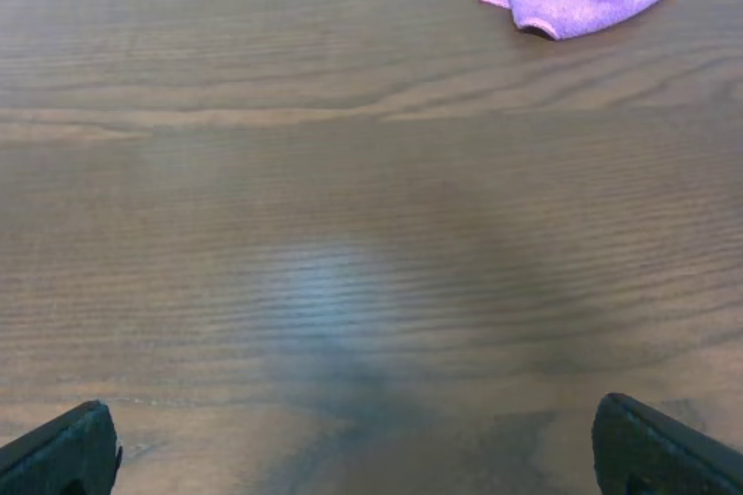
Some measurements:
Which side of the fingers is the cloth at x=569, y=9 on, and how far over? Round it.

Right 15 cm

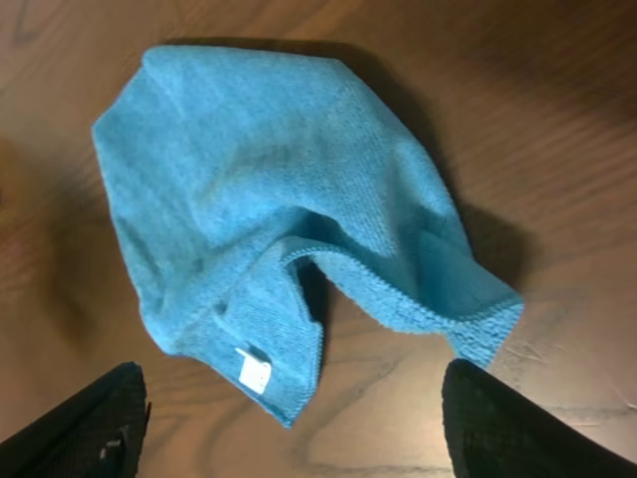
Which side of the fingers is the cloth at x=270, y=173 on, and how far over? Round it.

Left 1 cm

